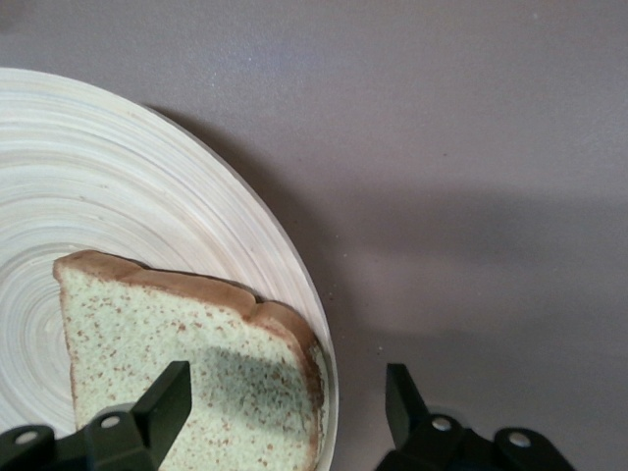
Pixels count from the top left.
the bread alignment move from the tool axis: Left by 7.3 centimeters, up by 2.1 centimeters
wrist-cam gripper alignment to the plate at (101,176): Left by 9.0 centimeters, up by 8.6 centimeters
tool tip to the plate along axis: 2.4 centimeters
